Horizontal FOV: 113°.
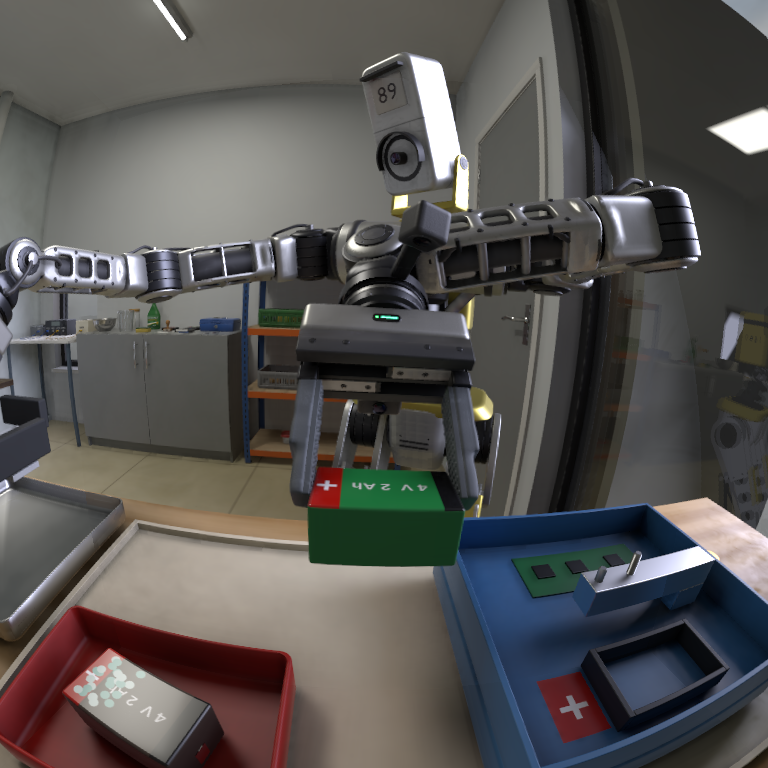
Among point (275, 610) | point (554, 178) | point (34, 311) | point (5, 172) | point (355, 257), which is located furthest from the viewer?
point (34, 311)

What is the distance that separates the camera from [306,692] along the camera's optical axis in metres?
0.19

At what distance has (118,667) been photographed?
0.451ft

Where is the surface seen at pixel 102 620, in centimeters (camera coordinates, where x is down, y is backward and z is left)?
(15.6, -17.5, 18.5)

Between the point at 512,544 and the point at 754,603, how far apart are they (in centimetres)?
21.8

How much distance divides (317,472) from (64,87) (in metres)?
3.47

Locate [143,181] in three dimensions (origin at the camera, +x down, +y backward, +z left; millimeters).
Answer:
(-1548, -2299, 1839)

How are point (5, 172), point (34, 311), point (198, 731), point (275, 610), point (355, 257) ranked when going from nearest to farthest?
point (198, 731) < point (275, 610) < point (355, 257) < point (5, 172) < point (34, 311)

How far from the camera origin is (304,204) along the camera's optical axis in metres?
2.44

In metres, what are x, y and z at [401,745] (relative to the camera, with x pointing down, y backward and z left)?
(0.203, -0.152, -0.010)

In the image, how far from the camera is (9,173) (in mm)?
1680

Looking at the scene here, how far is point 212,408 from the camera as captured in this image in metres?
2.25

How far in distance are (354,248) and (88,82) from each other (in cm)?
321.6

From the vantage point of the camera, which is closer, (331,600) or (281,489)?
(331,600)

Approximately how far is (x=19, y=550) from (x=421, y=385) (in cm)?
41.2

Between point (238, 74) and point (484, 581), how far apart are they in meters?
3.12

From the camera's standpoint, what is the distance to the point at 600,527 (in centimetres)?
31.2

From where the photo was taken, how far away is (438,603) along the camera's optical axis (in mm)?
280

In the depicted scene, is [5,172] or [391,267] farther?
[5,172]

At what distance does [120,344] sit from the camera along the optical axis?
6.954ft

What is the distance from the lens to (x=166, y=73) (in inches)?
71.06

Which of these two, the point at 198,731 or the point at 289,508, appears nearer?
the point at 198,731

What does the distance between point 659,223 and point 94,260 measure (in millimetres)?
671
